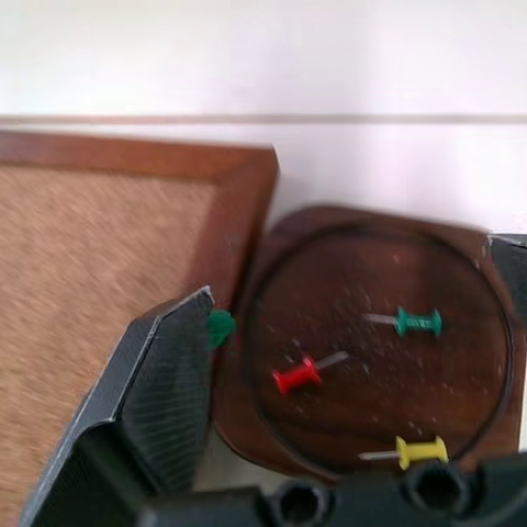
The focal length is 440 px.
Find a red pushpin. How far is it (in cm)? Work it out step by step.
Location: (304, 373)
Edge pixels: (278, 386), (347, 354)
Size in the image = √((347 − 278)² + (386 − 354)²) = 76 px
Actual size ≈ 2.4 cm
Distance = focal length × actual size / size in the image = 440 × 2.4 / 76 = 13.9 cm
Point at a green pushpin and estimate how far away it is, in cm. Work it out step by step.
Location: (406, 323)
Edge pixels: (372, 322), (440, 322)
Size in the image = 440 − 372 = 68 px
Actual size ≈ 2.2 cm
Distance = focal length × actual size / size in the image = 440 × 2.2 / 68 = 14.2 cm
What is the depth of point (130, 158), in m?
0.17
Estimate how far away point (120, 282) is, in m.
0.15
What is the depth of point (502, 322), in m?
0.14
